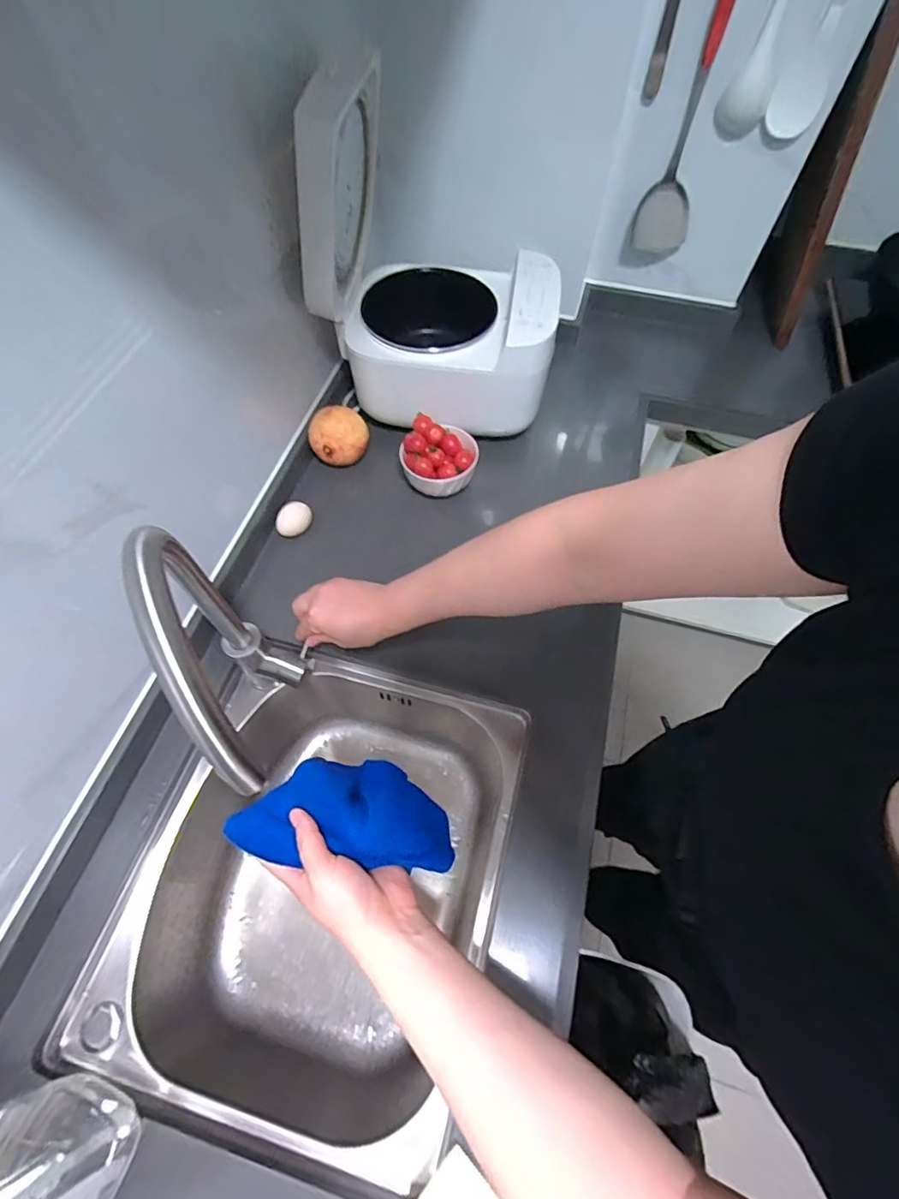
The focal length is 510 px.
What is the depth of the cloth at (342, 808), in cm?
45.4
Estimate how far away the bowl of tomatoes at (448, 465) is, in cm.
76.8
